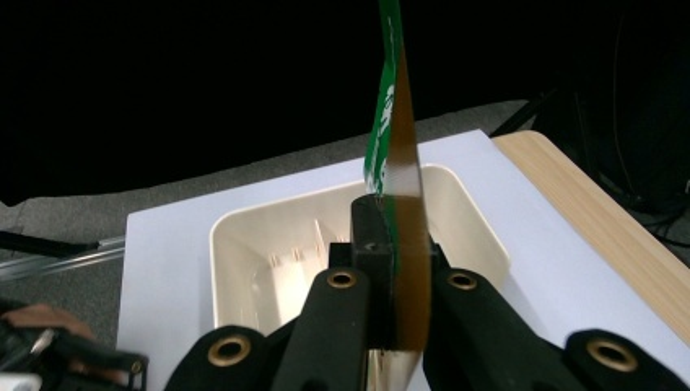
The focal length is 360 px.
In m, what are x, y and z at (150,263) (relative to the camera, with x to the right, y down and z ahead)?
(-0.219, 0.077, 0.398)

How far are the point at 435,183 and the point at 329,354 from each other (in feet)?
1.088

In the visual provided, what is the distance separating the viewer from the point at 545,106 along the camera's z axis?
1346 mm

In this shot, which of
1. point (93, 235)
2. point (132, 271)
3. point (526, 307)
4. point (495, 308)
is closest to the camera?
point (495, 308)

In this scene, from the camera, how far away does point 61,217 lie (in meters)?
1.304

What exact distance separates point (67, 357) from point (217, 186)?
117.9 cm

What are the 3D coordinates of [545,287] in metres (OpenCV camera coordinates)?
(0.208, 0.095, 0.364)

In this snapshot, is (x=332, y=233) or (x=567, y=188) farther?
(x=567, y=188)

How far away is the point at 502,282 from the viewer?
29.5 cm

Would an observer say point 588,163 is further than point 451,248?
Yes

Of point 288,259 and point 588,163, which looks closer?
point 288,259

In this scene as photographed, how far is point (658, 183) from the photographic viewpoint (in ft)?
3.850

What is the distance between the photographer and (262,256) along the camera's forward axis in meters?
0.380

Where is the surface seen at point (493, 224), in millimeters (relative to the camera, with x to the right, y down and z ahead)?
(180, 35, 424)

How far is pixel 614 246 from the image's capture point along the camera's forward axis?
0.426 meters

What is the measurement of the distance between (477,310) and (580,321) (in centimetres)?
35.7

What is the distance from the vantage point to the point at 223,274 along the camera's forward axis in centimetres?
30.3

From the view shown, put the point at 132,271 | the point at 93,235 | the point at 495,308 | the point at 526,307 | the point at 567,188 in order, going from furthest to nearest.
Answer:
1. the point at 93,235
2. the point at 567,188
3. the point at 132,271
4. the point at 526,307
5. the point at 495,308

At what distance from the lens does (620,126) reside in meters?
1.227

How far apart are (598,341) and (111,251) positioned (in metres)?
1.415

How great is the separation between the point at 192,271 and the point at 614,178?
150.0 cm

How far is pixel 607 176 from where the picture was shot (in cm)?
133.1

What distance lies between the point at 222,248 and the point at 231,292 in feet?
0.131
